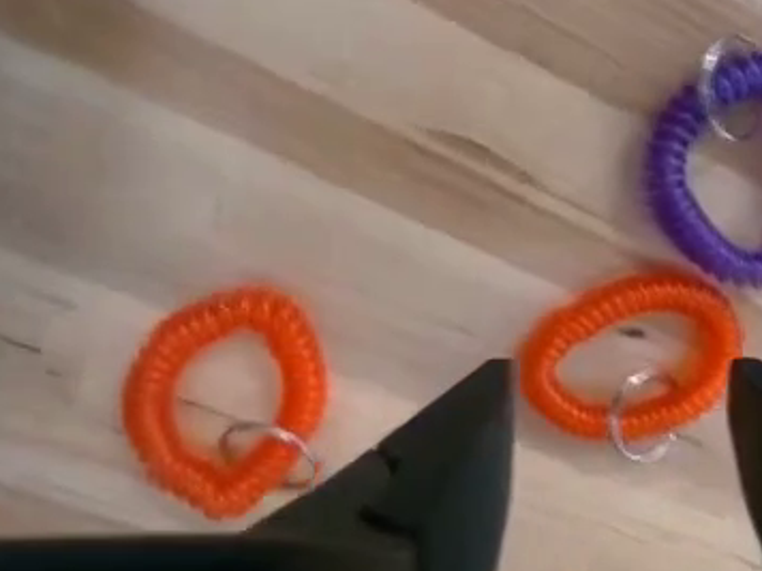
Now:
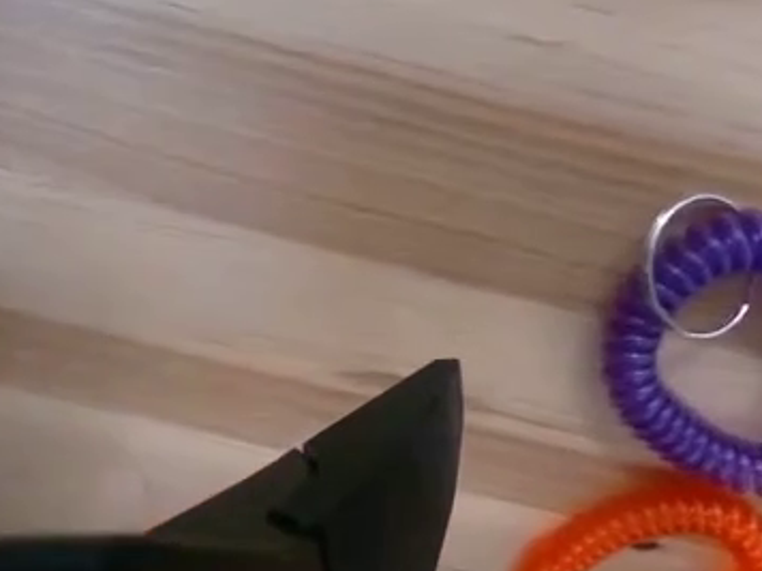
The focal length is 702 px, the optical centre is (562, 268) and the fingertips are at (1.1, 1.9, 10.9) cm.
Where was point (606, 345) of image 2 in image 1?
[650, 145]
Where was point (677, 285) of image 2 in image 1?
[724, 96]
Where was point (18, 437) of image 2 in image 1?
[113, 137]
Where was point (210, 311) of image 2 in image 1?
[331, 50]
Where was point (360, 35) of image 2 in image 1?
out of view
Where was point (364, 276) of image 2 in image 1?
[471, 48]
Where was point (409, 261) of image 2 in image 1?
[509, 43]
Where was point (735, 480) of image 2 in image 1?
[722, 270]
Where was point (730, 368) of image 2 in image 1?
[730, 184]
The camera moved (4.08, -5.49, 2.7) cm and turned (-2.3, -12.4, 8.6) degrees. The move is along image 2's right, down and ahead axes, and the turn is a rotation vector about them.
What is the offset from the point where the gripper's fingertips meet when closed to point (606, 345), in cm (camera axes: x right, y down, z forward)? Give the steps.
Match in image 1: (650, 145)
Lens distortion: small
Without the rotation = (650, 145) rotated by (2.3, 12.4, -8.6) degrees = (789, 84)
Shift in y = 84 - 345 = -261 px
Pixels from centre = 84 - 268 = -184 px
Depth = (focal length · move down - pixels from centre · move ahead) / shift = (702 · (-5.49) - (-184) · 2.7) / (-261) = (-3853.98 - (-496.8)) / (-261) = -3357.18 / (-261) = 12.9 cm
Right of the camera = (x - centre x) · depth / focal length = (606 - 562) · 12.9 / 702 = 0.8 cm
Down from the camera = (y - centre y) · depth / focal length = (345 - 268) · 12.9 / 702 = 1.4 cm
Offset = (right, down, depth) - fingertips = (0.8, 1.4, 12.9) - (1.1, 1.9, 10.9) = (-0.3, -0.5, 2.0) cm
Between the fingers? no
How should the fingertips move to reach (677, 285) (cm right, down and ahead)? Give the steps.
Match in image 1: (724, 96)
Lens distortion: small
Without the rotation = (724, 96) rotated by (2.3, 12.4, -8.6) degrees = (864, 15)
Shift in y = 15 - 285 = -270 px
Pixels from centre = 15 - 268 = -253 px
Depth = (focal length · move down - pixels from centre · move ahead) / shift = (702 · (-5.49) - (-253) · 2.7) / (-270) = (-3853.98 - (-683.1)) / (-270) = -3170.88 / (-270) = 11.7 cm
Right of the camera = (x - centre x) · depth / focal length = (677 - 562) · 11.7 / 702 = 1.9 cm
Down from the camera = (y - centre y) · depth / focal length = (285 - 268) · 11.7 / 702 = 0.3 cm
Offset = (right, down, depth) - fingertips = (1.9, 0.3, 11.7) - (1.1, 1.9, 10.9) = (0.8, -1.6, 0.8) cm
Between the fingers? maybe
